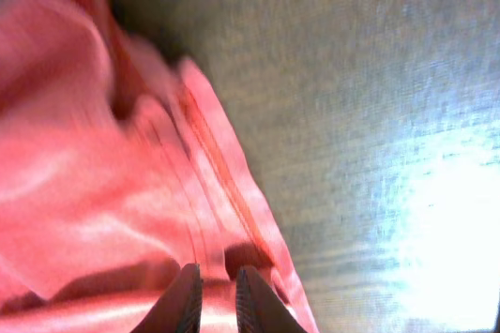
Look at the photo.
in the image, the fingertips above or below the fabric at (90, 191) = below
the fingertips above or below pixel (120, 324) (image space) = above
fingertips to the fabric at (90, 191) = 3.2 inches
